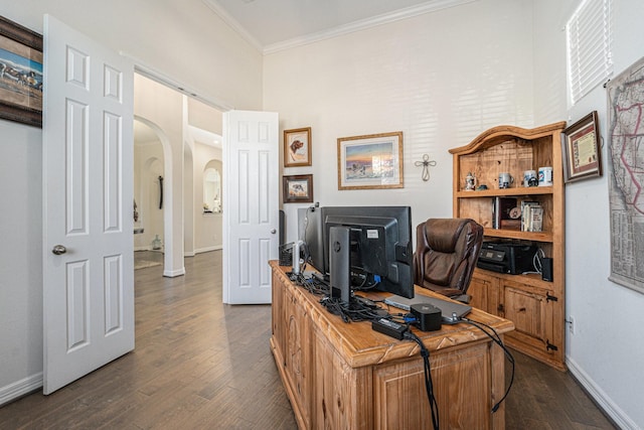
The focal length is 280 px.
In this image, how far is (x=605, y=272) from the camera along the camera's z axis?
5.67 feet

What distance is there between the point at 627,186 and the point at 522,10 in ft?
8.12

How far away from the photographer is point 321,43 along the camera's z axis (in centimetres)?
381

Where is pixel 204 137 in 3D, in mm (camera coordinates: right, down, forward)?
(-3012, -1991, 7289)

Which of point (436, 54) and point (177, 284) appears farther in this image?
point (177, 284)

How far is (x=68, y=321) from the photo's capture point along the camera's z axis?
1916mm

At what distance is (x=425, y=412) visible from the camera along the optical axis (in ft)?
3.14

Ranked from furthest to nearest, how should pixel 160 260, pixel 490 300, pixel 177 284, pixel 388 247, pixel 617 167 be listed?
pixel 160 260 → pixel 177 284 → pixel 490 300 → pixel 617 167 → pixel 388 247

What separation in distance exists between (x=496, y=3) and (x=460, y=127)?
4.33 feet

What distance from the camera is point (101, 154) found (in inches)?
83.5

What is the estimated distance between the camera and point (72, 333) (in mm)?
1936

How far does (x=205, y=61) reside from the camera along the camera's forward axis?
326 cm

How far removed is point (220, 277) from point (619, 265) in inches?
194

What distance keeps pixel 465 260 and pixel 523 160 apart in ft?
4.74

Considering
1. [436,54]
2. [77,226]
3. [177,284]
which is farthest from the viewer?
[177,284]

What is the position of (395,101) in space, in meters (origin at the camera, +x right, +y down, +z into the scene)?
(0.90, -1.38, 3.44)

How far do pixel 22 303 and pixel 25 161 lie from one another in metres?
0.91

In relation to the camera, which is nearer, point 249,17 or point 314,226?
point 314,226

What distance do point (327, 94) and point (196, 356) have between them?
332cm

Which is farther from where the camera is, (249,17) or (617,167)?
(249,17)

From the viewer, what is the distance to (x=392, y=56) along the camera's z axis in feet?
11.4

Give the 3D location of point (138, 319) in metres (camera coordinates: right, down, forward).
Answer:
(-1.96, 1.12, 3.03)

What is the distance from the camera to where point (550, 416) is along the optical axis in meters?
1.63
